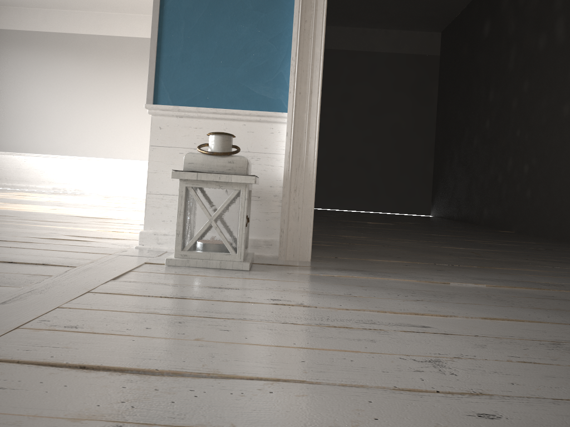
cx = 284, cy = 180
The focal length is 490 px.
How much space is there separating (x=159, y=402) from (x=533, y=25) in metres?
5.28

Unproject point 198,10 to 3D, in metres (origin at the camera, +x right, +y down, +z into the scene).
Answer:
(-0.36, -0.70, 2.04)

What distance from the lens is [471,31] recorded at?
21.7 feet

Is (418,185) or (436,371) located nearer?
(436,371)

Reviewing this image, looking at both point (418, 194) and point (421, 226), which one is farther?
point (418, 194)

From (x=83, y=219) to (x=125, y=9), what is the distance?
5.68 meters

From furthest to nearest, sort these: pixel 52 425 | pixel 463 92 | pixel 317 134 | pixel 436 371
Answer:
pixel 463 92 > pixel 317 134 > pixel 436 371 > pixel 52 425

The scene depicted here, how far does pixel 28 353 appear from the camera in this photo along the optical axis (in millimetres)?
777

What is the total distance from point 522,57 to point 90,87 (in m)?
6.41

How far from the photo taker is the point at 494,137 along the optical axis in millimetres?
5645

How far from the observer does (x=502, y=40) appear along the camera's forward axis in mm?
5568

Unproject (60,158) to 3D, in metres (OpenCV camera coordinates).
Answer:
(-3.68, -0.36, 8.07)

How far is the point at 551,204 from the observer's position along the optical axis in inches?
170

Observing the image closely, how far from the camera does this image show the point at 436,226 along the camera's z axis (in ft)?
16.7

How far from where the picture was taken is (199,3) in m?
2.04

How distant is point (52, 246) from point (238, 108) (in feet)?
3.02

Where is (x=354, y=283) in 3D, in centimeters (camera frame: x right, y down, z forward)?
(22, 33, 156)

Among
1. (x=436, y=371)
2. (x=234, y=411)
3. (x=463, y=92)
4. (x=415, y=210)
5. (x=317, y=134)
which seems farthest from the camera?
(x=415, y=210)

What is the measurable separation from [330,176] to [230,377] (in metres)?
7.33

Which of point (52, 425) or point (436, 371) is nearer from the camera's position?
point (52, 425)

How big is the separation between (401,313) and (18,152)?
27.4 feet

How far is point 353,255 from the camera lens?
227 centimetres

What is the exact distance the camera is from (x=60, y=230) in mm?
2527
